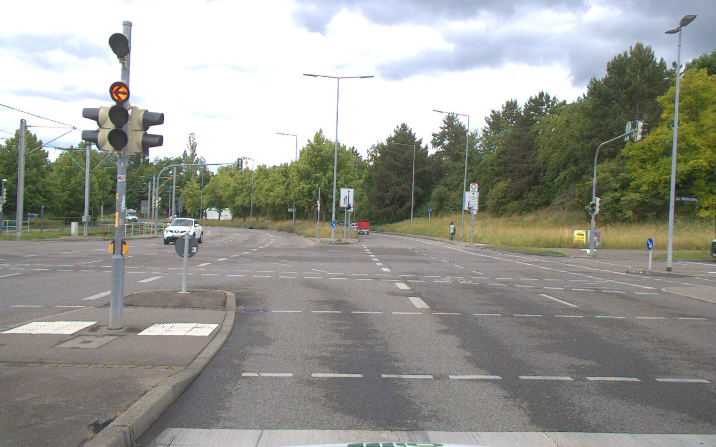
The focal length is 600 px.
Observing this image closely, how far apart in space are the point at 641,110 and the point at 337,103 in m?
29.0

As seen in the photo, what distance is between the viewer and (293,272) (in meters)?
17.9

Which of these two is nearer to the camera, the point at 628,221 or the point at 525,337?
the point at 525,337

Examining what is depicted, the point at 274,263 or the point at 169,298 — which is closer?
the point at 169,298

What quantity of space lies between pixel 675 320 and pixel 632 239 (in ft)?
99.7

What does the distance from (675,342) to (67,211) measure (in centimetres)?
8397

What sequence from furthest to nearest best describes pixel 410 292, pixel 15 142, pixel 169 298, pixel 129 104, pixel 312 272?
pixel 15 142 > pixel 312 272 > pixel 410 292 > pixel 169 298 > pixel 129 104

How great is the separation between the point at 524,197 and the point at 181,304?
63.7 m

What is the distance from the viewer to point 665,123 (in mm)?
48492

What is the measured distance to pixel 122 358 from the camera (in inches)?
252

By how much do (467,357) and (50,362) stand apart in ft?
14.5

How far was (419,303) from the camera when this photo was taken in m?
11.4

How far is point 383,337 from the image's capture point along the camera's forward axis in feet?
26.1

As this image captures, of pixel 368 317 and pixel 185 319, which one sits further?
pixel 368 317

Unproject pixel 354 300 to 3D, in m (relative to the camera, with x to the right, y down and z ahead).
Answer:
(-0.17, 1.47, 11.46)

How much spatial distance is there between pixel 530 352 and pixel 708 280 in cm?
1336

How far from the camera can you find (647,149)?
49.3 metres

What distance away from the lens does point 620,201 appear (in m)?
48.1

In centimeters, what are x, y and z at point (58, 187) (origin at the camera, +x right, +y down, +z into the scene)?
(-3573, -365, 7044)

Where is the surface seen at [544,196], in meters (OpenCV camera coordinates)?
(20.71, -2.50, 68.95)

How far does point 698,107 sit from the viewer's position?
48.7 metres

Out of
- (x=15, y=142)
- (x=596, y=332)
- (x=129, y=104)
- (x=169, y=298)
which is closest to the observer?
(x=129, y=104)

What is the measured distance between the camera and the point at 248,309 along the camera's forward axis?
1021 cm
